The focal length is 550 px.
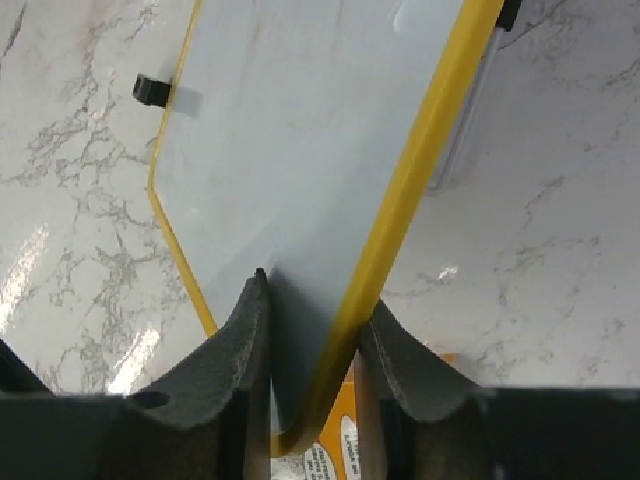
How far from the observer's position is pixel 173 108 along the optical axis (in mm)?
284

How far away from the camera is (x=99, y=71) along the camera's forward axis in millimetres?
327

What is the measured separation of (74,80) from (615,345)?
33.4cm

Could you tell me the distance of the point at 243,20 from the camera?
0.681ft

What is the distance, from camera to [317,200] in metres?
0.14

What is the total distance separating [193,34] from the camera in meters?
0.27

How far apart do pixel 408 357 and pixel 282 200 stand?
7.4cm

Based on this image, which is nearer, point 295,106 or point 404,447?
point 404,447

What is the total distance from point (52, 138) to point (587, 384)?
1.112 feet

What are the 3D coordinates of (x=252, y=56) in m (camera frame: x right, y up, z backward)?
(-0.024, 0.066, -0.194)

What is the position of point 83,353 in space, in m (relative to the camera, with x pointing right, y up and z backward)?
(-0.158, -0.076, -0.368)

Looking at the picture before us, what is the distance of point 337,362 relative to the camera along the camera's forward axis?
12.1cm

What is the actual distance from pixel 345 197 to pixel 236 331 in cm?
4.0

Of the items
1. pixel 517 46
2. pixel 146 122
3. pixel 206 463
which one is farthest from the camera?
pixel 146 122

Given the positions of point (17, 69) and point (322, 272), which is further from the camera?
point (17, 69)

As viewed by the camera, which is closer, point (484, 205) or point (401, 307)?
point (484, 205)

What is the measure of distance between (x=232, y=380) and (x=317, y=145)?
0.07 meters

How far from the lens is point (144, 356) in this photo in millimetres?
350

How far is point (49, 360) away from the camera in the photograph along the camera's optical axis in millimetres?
380

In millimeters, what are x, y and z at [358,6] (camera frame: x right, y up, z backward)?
(10, 58, -134)

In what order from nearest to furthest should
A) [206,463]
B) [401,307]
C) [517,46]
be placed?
[206,463], [517,46], [401,307]

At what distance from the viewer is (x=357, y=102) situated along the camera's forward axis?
128mm

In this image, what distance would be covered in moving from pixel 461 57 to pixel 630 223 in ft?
0.59
